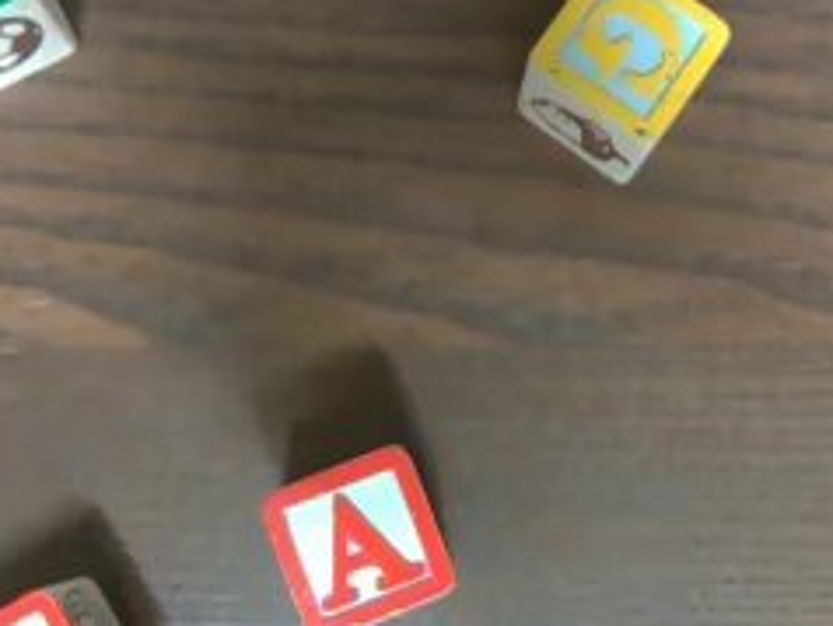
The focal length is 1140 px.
> Where in the image do you see a cube, and how far from the camera (in inches)?
362,543, 8 inches
